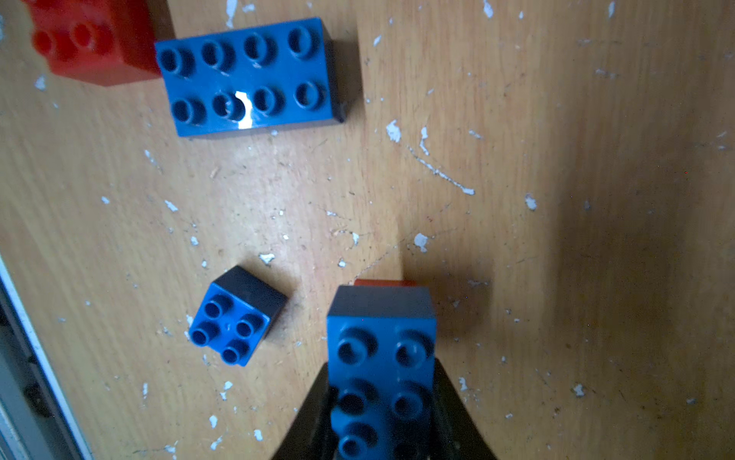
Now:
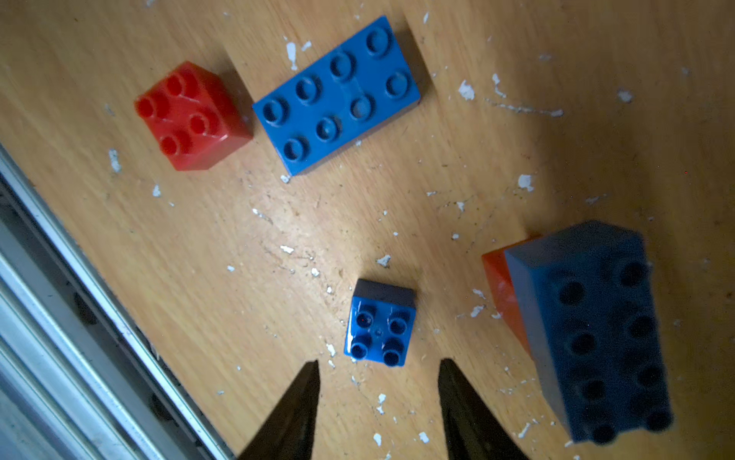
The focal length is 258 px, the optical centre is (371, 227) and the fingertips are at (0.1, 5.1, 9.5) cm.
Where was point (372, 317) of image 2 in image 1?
[222, 310]
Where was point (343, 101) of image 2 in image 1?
[250, 85]
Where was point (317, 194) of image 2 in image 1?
[217, 165]
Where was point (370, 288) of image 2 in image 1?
[241, 279]
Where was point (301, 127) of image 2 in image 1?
[200, 90]
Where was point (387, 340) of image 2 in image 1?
[233, 337]
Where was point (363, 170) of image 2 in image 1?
[271, 162]
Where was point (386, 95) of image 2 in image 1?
[295, 100]
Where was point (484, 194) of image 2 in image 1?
[381, 236]
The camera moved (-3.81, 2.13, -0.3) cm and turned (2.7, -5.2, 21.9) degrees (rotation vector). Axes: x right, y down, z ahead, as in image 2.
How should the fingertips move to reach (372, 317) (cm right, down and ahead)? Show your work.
In image 1: (222, 310)
Lens distortion: small
Corrected for the turn = (222, 310) rotated by (-2.7, 5.2, -21.9) degrees = (291, 364)
Disparity in x = 291 − 372 = -81 px
Pixels from centre = 291 − 371 = -80 px
Depth = (focal length × move right − pixels from centre × move ahead) / disparity = (258 × (-3.81) − (-80) × (-0.3)) / (-81) = (-982.98 − 24) / (-81) = -1006.98 / (-81) = 12.4 cm
Right of the camera ≈ 0.0 cm
Down from the camera ≈ 4.1 cm
From the fingertips = (right, down, depth) − fingertips = (0.0, 4.1, 12.4) − (0.1, 5.1, 9.5) = (-0.1, -1.0, 2.9) cm
Would closing now pinch that exact spot? no
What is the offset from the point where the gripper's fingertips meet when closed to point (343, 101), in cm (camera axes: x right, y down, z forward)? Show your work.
In image 1: (250, 85)
Lens distortion: small
Corrected for the turn = (250, 85) rotated by (-2.7, 5.2, -21.9) degrees = (240, 153)
Disparity in x = 240 − 343 = -103 px
Pixels from centre = 240 − 371 = -131 px
Depth = (focal length × move right − pixels from centre × move ahead) / disparity = (258 × (-3.81) − (-131) × (-0.3)) / (-103) = (-982.98 − 39.3) / (-103) = -1022.28 / (-103) = 9.9 cm
Right of the camera ≈ -1.1 cm
Down from the camera ≈ -4.5 cm
From the fingertips = (right, down, depth) − fingertips = (-1.1, -4.5, 9.9) − (0.1, 5.1, 9.5) = (-1.2, -9.6, 0.4) cm
Would closing now pinch that exact spot? no
